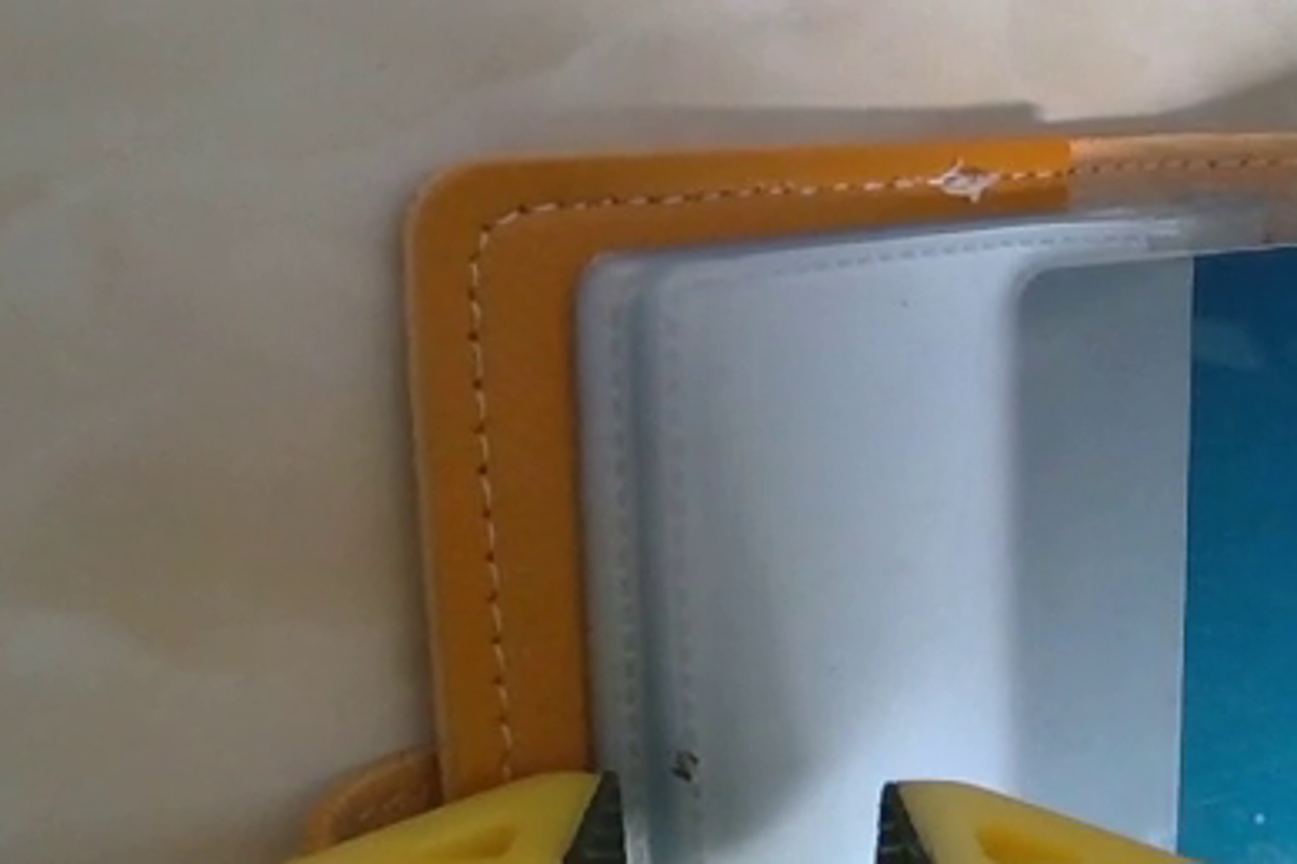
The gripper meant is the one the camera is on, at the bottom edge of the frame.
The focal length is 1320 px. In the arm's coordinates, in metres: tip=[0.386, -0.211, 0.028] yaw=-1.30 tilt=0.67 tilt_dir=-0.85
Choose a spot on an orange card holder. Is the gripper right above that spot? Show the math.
Orange card holder: pixel (495, 518)
Spot straight below the gripper: (713, 813)
Offset right in the image ≈ -0.015 m
Offset up in the image ≈ 0.024 m
Image right, in the arm's axes = (cos(yaw), sin(yaw)) = (cos(-1.30), sin(-1.30)) = (0.267, -0.964)
Image up, in the arm's axes = (-sin(yaw), cos(yaw)) = (0.964, 0.267)
Move = offset right × image right + offset up × image up = -0.015 × (0.267, -0.964) + 0.024 × (0.964, 0.267) = (0.019, 0.021) m
Goal = tip + move = (0.386, -0.211) + (0.019, 0.021) = (0.405, -0.190) m
Length of the move = √(0.019² + 0.021²) = 0.028 m
Lined up (within 0.02 m)? 0.028 ≥ 0.02, so no
